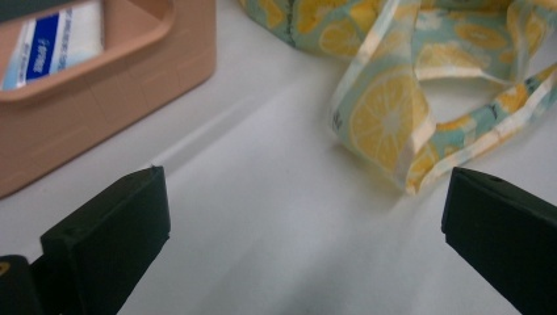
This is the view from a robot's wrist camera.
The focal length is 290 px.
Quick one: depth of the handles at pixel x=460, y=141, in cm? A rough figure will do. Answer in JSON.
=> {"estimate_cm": 17}
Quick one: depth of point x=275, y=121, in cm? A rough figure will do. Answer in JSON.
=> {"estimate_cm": 19}
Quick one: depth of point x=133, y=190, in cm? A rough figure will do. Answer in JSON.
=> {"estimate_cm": 7}
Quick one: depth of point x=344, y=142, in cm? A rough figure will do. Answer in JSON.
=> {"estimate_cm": 16}
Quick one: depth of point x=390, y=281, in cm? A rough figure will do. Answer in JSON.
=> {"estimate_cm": 13}
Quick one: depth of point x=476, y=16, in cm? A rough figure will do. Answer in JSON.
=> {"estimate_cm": 30}
